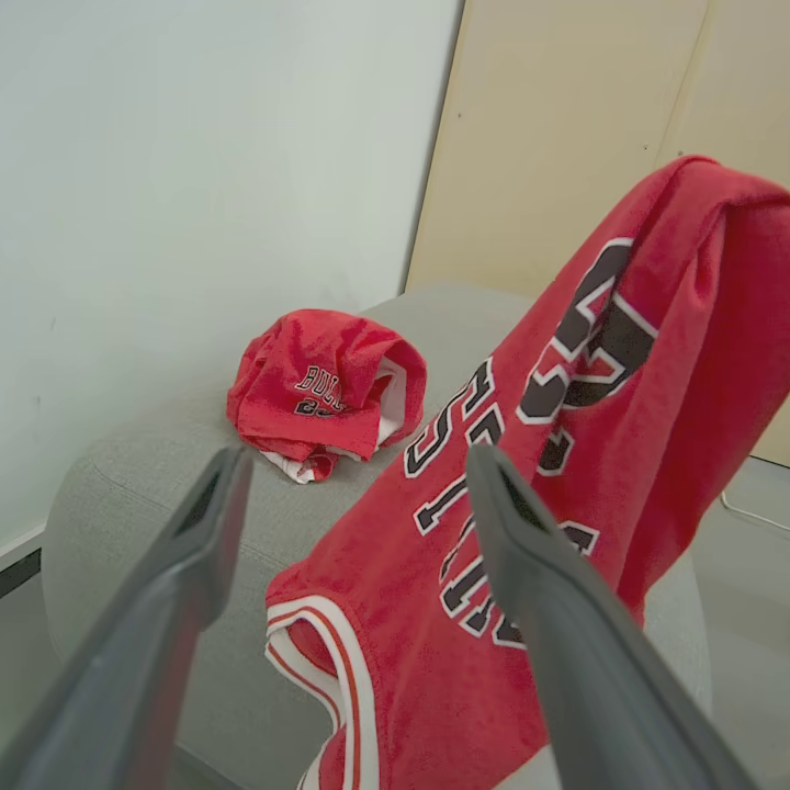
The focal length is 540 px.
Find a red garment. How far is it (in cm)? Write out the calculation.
Pixel: (331, 374)
Edges: (278, 321), (371, 455)
Apparent size = √((371 - 278)² + (455 - 321)²) = 163 px
Physical size ≈ 14.0 cm
Distance from the camera = focal length · physical size / apparent size = 540 · 14.0 / 163 = 46.4 cm
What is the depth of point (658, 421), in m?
0.192
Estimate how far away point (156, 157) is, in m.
0.681
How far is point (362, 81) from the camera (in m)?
1.053
